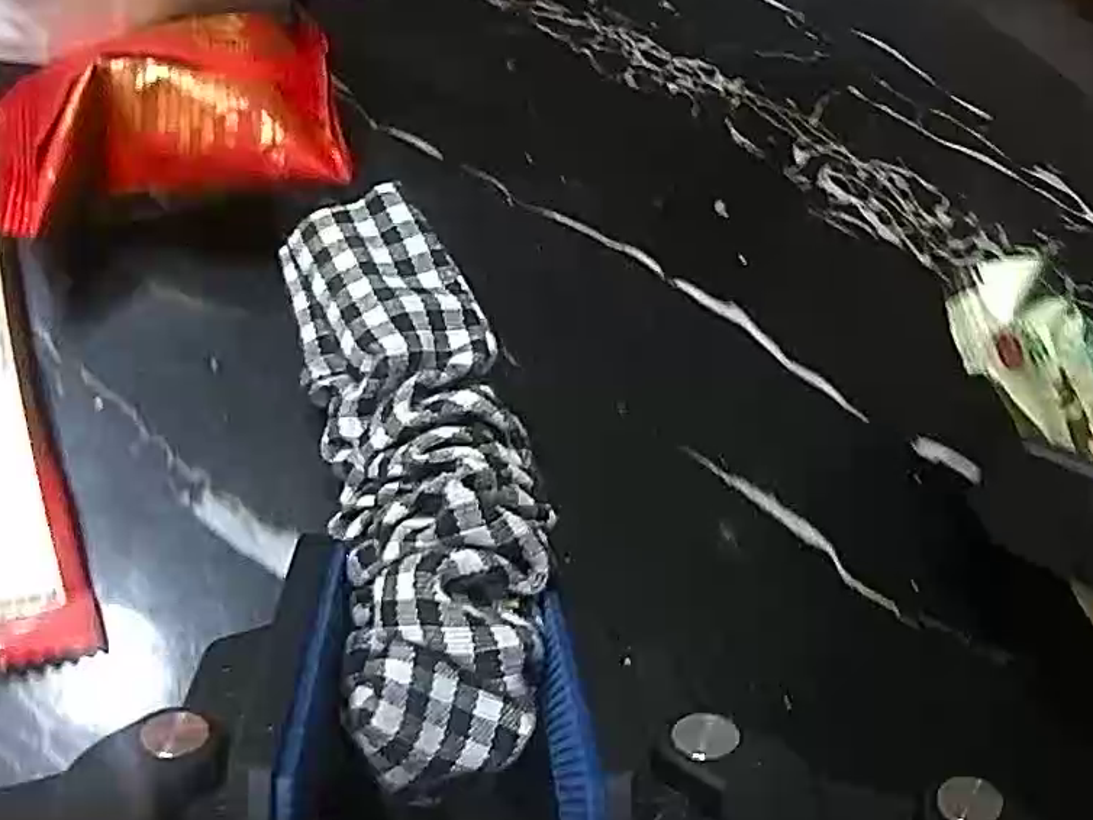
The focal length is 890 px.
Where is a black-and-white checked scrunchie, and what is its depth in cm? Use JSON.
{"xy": [445, 523], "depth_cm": 10.6}
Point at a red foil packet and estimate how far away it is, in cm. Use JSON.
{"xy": [196, 105], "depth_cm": 13.9}
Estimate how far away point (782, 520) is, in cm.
14.3
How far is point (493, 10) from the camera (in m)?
0.205
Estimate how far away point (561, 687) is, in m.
0.093
